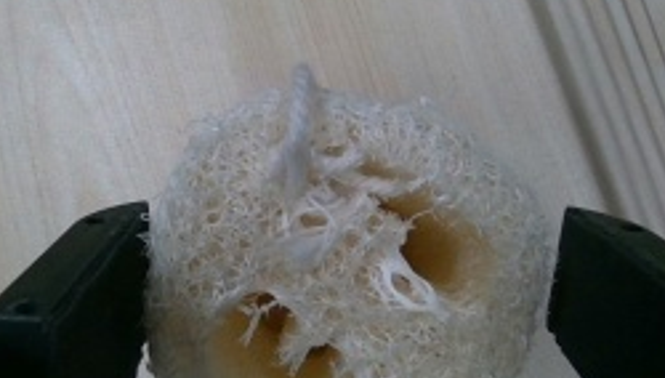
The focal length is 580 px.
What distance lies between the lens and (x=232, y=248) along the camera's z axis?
83 mm

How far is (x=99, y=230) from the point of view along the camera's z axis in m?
0.082

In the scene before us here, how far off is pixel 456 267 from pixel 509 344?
0.014m

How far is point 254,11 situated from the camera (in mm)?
167

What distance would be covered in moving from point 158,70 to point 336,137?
104mm

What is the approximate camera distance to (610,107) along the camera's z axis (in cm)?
16.3

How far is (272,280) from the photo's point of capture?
85mm

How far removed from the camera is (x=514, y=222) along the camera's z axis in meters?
0.085

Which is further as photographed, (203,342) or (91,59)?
(91,59)

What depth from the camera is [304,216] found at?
0.085 metres

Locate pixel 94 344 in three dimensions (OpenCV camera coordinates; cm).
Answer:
(-3.0, 2.0, 7.1)

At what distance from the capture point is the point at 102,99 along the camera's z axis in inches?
6.58

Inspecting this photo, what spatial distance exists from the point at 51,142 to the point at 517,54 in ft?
0.449

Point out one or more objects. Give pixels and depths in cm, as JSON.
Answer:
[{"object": "loofah", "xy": [344, 286], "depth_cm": 8.6}]

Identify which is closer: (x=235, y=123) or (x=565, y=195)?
(x=235, y=123)

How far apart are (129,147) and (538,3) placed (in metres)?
0.123

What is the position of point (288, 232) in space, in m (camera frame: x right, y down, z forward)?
(-0.006, 0.006, 0.084)

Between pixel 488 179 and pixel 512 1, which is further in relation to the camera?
pixel 512 1
